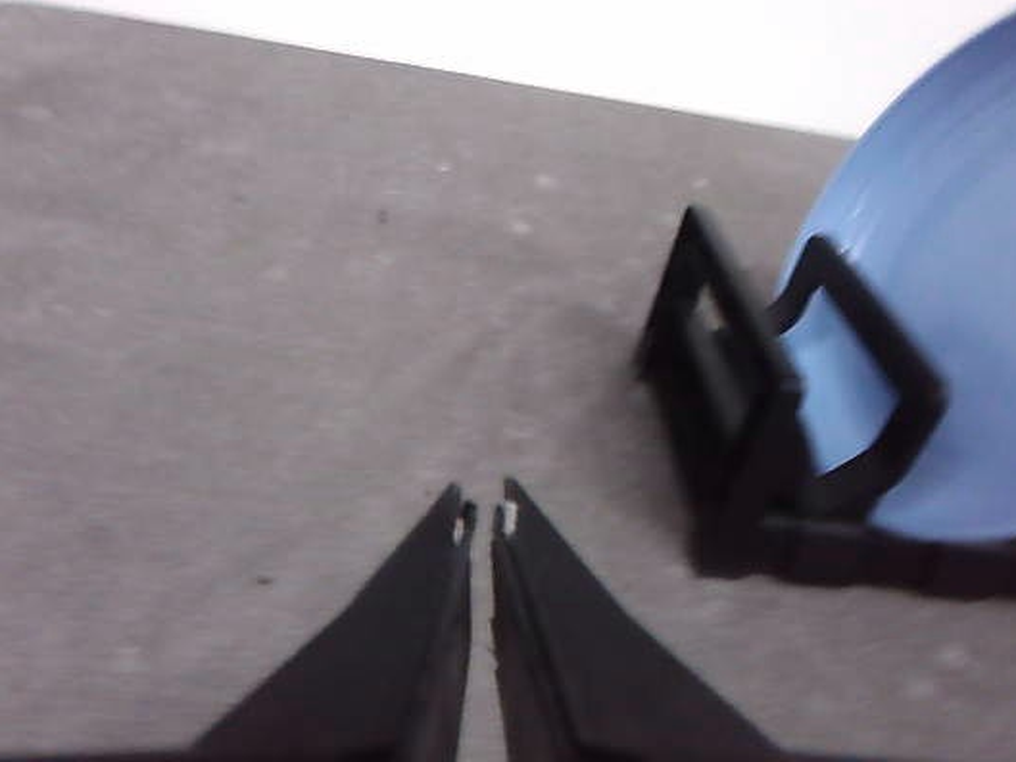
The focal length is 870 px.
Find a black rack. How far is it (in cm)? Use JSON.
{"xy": [788, 521], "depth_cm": 28.6}
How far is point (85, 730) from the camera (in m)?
0.212
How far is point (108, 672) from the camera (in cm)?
22.5
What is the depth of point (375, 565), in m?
0.269
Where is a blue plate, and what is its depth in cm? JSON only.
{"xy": [945, 206], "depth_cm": 35.5}
